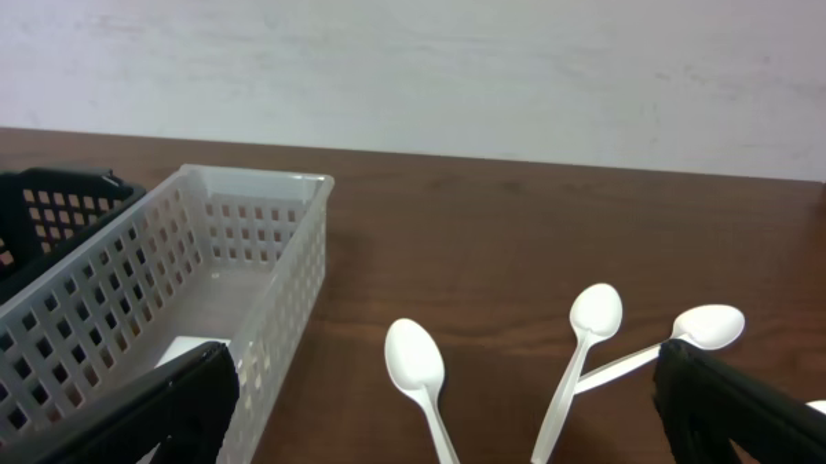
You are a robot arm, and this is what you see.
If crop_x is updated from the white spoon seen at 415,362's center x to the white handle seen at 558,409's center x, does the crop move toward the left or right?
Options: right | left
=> right
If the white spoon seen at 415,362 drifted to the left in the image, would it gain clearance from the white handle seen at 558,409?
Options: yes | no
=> yes
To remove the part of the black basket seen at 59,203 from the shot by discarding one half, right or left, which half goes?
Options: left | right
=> left
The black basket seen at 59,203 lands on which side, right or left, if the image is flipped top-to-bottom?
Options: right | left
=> left
